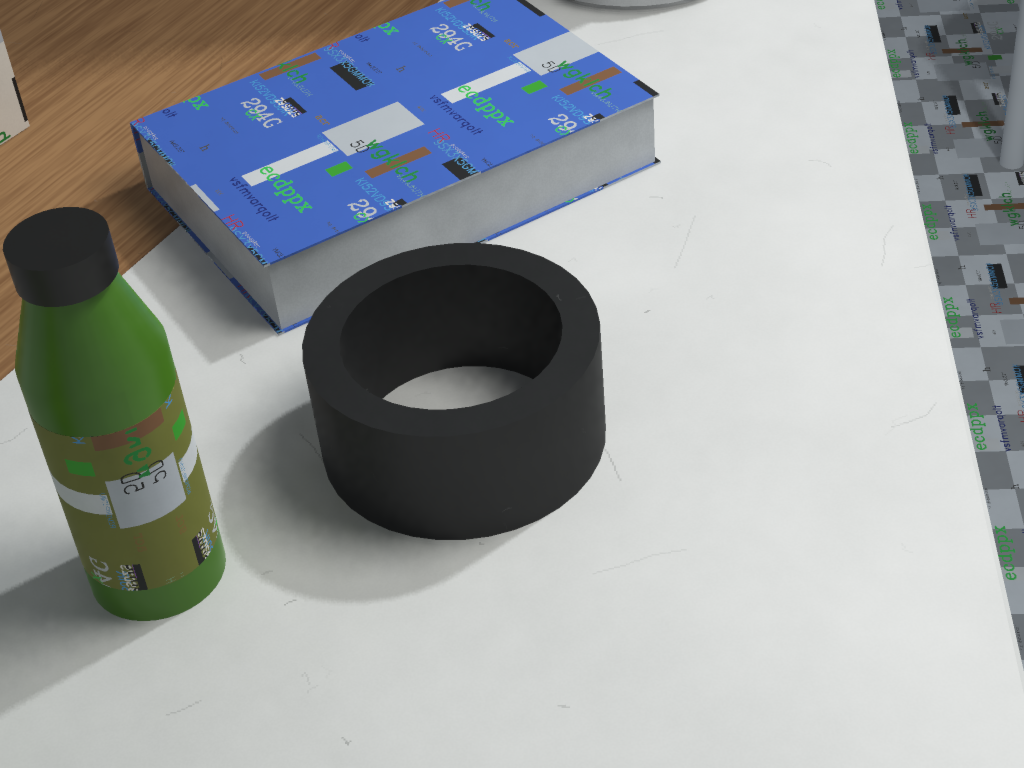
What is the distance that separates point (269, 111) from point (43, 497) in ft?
0.662

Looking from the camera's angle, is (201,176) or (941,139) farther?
(941,139)

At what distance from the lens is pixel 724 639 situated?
1.801ft

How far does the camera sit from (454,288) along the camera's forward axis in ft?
2.070

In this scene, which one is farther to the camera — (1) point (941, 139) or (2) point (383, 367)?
(1) point (941, 139)

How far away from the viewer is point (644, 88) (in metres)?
0.725

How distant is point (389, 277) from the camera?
2.038ft

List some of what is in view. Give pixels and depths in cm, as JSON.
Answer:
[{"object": "bottle", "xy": [111, 420], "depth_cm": 51.5}]

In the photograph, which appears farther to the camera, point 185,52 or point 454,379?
point 185,52

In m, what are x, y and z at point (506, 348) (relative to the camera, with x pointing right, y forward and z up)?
(-0.002, 0.645, 0.013)

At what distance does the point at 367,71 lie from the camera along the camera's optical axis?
0.751m

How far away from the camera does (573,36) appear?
760 millimetres

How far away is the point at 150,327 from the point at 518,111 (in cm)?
24.7

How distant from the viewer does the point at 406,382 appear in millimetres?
651

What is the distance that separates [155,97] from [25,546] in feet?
0.930

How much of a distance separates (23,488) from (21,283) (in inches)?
5.94

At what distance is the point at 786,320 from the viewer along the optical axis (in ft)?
2.170

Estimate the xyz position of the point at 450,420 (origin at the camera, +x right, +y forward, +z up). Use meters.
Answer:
(-0.020, 0.563, -0.012)
